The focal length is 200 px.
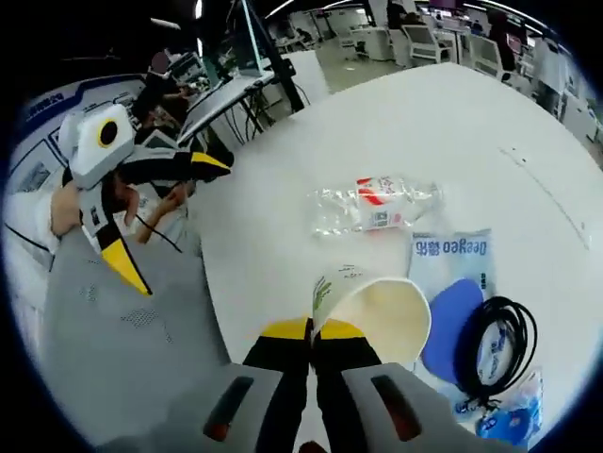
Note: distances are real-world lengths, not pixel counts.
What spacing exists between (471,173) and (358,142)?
21.0 centimetres

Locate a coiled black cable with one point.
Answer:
(499, 349)

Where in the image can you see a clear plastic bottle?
(372,208)

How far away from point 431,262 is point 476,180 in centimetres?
16.7

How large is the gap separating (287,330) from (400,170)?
0.27 m

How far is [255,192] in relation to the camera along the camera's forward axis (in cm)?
35.3

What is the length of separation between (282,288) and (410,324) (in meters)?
0.18

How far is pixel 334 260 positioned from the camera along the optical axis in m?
0.23

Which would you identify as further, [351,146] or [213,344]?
[351,146]

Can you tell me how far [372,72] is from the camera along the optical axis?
7.764 ft

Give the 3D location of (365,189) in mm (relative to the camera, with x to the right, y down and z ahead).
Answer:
(58, -43, 204)

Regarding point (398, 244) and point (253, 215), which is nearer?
point (398, 244)

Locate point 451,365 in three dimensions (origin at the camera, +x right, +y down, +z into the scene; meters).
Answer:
(0.137, 0.132, 0.120)

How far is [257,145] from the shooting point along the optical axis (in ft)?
1.48

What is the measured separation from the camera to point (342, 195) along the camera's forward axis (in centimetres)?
21.2

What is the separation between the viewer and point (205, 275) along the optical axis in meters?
0.30

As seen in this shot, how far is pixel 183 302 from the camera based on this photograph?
0.26 metres

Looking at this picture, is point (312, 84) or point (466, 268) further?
point (312, 84)

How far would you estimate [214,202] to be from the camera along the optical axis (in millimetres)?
388

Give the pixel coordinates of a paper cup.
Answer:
(377, 311)
